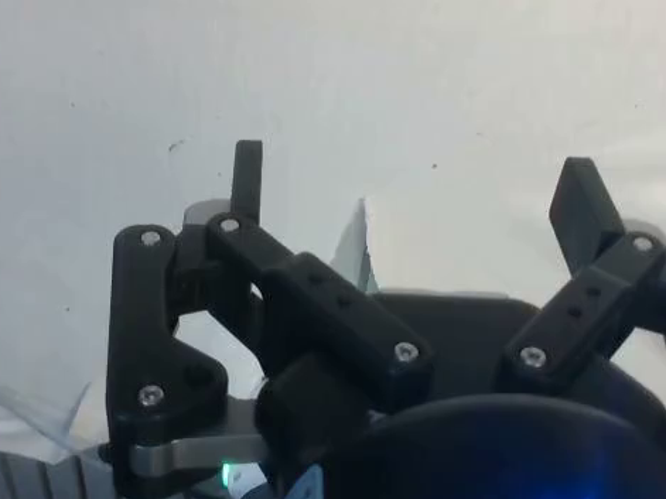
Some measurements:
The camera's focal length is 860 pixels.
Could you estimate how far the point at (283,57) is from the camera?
about 60.5cm
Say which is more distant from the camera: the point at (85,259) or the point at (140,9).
the point at (85,259)
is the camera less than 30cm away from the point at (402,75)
nope
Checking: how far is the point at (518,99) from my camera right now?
about 62.1cm
